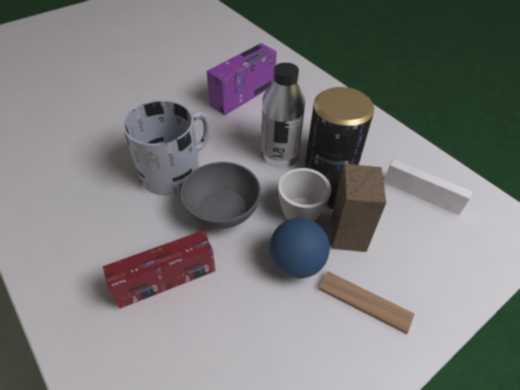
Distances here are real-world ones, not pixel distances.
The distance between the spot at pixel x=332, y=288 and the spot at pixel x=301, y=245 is 0.070 m.
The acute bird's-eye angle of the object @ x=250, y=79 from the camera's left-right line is 46 deg.
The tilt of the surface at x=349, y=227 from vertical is 0 deg.
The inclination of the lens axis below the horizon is 50 deg.
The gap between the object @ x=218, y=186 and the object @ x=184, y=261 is 0.016 m.
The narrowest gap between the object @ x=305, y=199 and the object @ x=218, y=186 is 0.021 m.
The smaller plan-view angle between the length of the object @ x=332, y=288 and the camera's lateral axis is 30 deg.
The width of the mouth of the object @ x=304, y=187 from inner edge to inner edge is 0.055 m.
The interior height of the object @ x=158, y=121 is 0.088 m.
